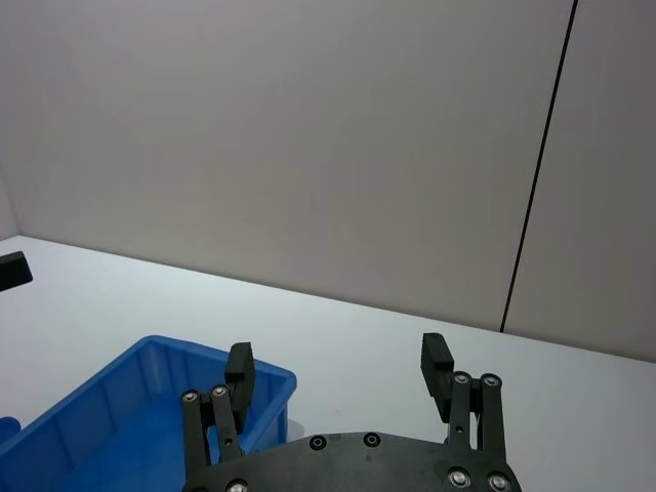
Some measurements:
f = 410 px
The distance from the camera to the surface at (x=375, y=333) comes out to 0.56 metres.
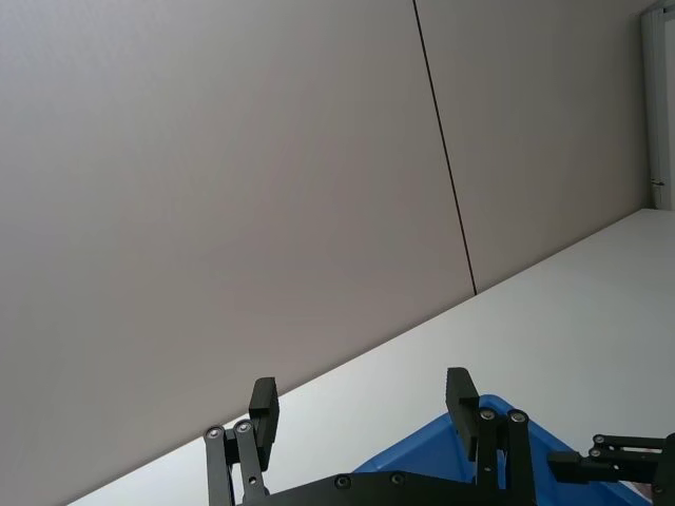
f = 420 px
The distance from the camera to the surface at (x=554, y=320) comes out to 0.56 metres.
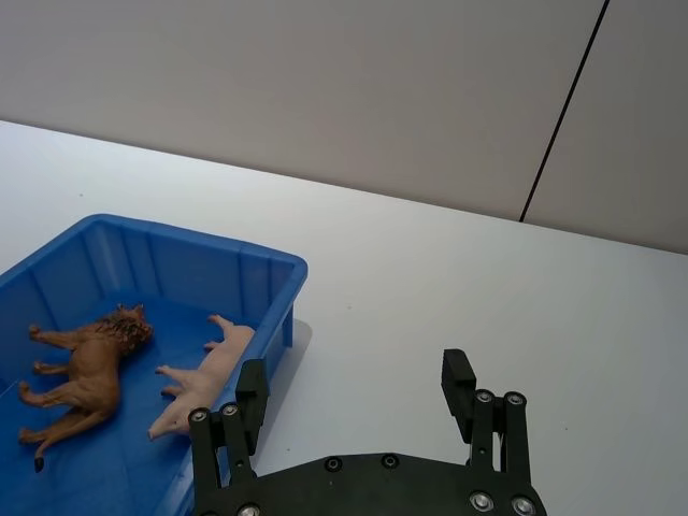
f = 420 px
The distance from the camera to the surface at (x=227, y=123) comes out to 0.54 metres.
